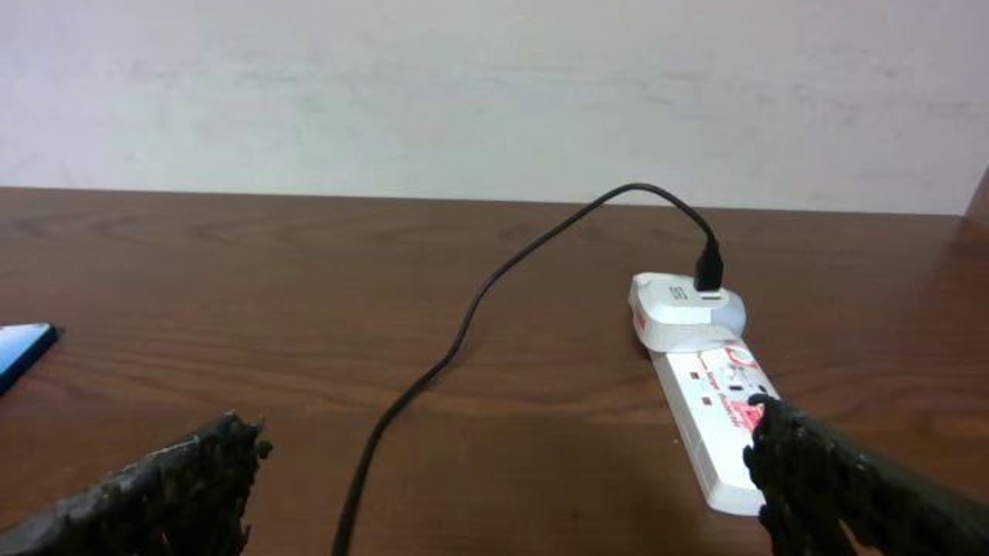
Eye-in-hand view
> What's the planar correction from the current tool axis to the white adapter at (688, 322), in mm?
132 right, 96 down
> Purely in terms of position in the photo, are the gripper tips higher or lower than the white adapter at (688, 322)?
lower
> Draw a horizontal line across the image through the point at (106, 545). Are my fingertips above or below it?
above
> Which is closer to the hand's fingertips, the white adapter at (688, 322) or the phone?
white adapter
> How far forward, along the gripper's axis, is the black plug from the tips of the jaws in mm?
242
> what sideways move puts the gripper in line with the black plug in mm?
147 right
